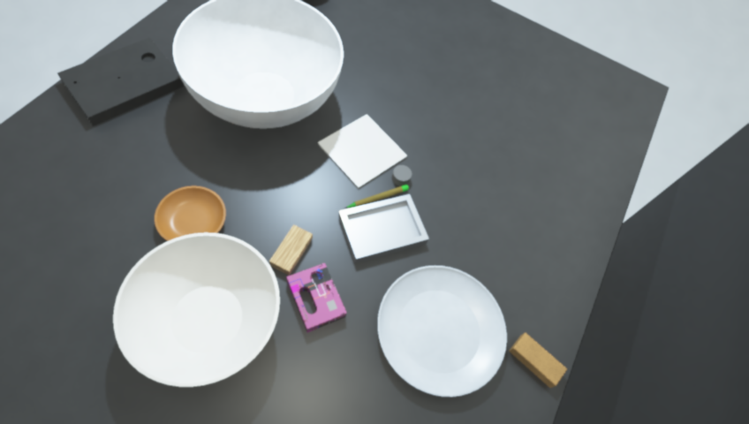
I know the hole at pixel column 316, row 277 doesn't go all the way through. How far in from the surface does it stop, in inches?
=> 0.3
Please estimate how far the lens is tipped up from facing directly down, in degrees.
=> 30
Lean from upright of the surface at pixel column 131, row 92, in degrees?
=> 90
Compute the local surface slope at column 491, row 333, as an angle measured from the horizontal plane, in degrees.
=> 25
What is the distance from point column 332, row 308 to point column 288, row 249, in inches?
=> 4.1
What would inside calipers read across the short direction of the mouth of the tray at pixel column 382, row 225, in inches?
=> 2.5
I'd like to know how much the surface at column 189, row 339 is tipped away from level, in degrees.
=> 0
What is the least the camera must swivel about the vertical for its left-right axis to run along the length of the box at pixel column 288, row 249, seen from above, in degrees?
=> 64
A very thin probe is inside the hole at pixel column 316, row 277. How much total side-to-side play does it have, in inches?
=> 0.7
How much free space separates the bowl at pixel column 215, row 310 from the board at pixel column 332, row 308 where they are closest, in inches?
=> 1.4
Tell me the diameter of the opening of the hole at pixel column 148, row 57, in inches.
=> 0.9
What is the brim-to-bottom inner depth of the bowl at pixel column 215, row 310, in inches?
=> 2.3
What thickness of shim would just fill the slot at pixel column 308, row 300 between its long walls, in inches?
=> 0.6
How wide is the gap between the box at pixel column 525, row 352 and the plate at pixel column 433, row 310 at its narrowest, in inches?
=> 0.4
